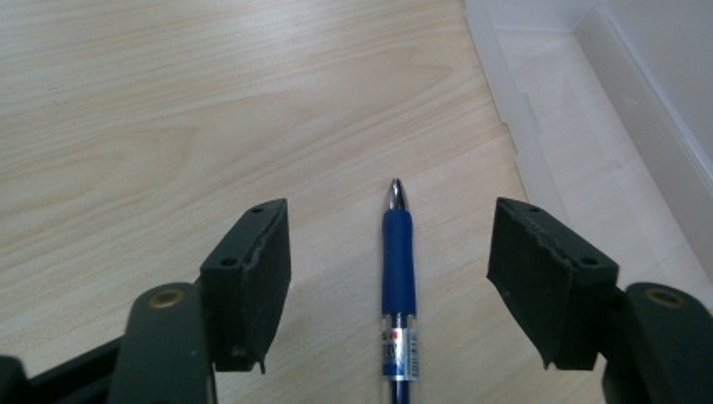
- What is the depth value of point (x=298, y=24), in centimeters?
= 20
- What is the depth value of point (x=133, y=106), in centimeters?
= 16
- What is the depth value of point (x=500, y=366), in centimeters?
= 13
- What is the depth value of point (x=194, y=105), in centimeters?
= 17
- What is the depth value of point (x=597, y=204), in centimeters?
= 16
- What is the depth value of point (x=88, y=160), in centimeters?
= 15
